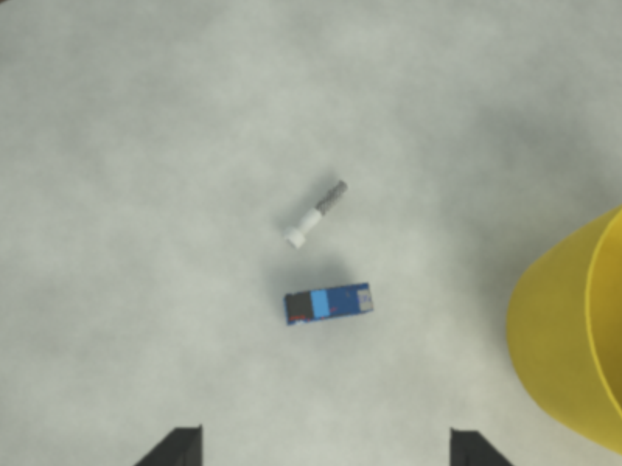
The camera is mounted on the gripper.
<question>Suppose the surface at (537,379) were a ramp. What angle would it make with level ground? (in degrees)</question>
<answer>around 80°</answer>
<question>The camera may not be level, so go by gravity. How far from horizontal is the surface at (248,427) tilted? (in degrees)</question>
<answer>around 0°</answer>
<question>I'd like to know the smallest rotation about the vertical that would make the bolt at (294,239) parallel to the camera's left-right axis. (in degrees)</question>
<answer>around 48°</answer>
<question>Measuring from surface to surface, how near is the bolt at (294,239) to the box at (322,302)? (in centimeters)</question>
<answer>around 3.1 cm</answer>
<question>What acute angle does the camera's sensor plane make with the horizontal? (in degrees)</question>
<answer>around 17°</answer>
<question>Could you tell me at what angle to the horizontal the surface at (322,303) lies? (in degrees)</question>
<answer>around 0°</answer>
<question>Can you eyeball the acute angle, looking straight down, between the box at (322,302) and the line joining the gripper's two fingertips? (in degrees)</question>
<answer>around 10°</answer>
